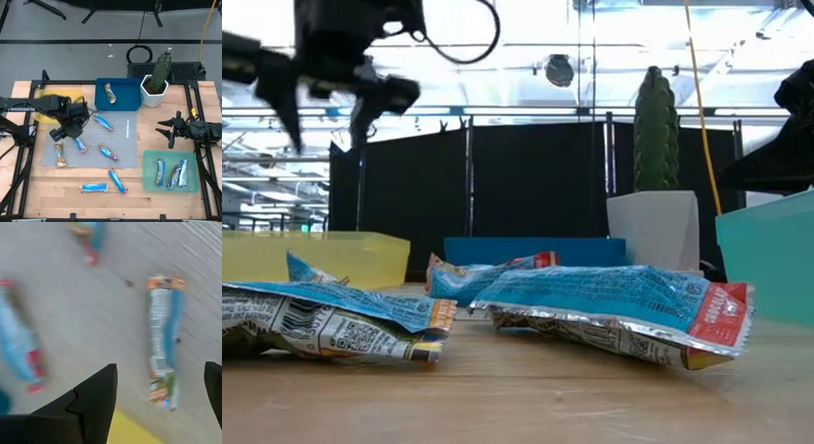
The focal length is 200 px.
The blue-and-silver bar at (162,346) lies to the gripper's right.
